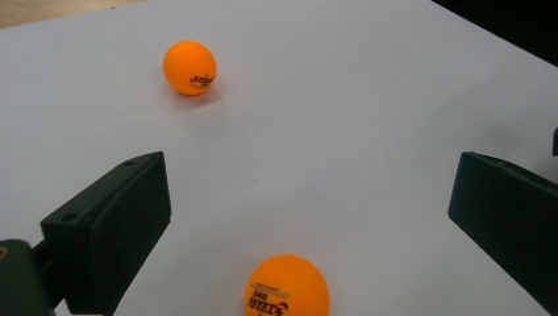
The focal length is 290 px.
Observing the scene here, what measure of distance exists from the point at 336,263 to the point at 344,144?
0.311 feet

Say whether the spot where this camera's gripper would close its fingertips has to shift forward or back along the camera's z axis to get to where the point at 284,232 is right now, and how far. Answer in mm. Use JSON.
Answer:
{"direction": "forward", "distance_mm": 64}

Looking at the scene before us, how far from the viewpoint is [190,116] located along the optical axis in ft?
0.719

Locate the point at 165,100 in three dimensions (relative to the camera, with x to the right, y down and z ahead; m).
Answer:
(-0.090, -0.045, 0.225)

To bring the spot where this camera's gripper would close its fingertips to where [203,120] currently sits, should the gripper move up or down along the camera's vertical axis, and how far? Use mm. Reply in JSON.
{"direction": "up", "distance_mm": 31}

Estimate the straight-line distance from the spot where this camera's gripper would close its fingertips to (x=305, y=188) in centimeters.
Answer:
8.7

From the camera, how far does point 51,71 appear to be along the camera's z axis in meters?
0.228

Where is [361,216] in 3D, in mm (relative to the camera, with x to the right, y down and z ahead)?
(55, 39, 190)

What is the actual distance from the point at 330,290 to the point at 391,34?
30.1 centimetres

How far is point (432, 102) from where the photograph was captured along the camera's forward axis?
273 mm

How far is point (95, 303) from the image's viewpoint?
0.196 ft

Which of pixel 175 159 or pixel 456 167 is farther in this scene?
pixel 456 167

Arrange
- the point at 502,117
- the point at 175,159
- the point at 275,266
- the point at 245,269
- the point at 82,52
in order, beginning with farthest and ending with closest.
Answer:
the point at 502,117, the point at 82,52, the point at 175,159, the point at 245,269, the point at 275,266

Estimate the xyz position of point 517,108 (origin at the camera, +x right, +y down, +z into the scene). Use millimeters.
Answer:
(240, -50, 284)

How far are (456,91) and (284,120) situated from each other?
0.188 m

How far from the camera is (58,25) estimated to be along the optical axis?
0.263m

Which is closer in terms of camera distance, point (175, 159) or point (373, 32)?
point (175, 159)

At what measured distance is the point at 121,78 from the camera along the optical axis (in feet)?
0.766

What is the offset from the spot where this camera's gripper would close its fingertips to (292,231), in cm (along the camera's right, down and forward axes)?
(-0.1, 4.3, 6.5)

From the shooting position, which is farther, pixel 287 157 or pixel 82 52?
pixel 82 52

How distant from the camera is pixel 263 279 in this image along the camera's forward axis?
125 mm

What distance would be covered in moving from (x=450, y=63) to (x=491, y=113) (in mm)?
76

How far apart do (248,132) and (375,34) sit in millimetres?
216

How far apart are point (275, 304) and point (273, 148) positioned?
0.385ft

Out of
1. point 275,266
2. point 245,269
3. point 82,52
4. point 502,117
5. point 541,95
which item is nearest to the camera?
point 275,266

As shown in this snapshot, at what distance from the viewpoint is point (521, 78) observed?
1.043ft

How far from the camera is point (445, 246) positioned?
7.30 inches
